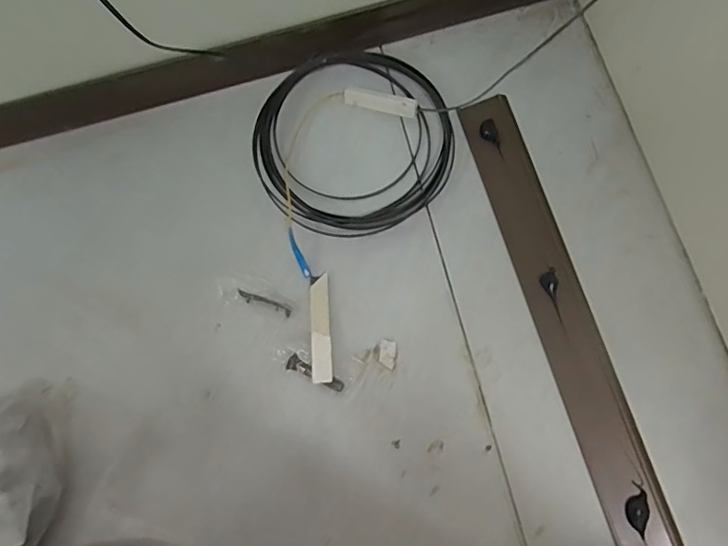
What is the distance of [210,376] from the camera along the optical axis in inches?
21.58

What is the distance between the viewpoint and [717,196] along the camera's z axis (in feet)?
1.67

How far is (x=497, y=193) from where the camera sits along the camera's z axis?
1.804ft

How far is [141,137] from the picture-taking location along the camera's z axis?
64.8cm

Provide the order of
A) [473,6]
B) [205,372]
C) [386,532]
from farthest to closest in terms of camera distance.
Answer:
[473,6] > [205,372] > [386,532]

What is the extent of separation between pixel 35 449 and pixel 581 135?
64.7 cm

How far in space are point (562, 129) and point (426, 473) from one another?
1.301 feet

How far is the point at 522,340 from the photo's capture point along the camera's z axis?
513 millimetres

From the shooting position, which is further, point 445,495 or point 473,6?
point 473,6

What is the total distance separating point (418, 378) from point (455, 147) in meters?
0.25

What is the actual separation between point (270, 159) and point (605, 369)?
0.41 m

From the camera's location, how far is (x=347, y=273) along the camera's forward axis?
0.55 m

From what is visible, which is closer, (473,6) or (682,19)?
(682,19)

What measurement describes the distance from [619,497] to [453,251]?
28.6 centimetres

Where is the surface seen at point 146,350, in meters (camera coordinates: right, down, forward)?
(-0.233, 0.084, 0.585)

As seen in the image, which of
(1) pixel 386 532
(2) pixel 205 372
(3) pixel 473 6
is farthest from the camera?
(3) pixel 473 6

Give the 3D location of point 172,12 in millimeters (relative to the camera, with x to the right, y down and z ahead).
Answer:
(-188, -258, 533)

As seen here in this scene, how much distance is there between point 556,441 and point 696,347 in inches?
6.67

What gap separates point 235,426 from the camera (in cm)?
53.1

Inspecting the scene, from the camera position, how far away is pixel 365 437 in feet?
1.68

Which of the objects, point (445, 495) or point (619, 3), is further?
point (619, 3)

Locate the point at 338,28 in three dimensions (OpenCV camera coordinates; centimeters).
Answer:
(-2.8, -27.6, 59.1)

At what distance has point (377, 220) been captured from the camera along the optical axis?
564 mm
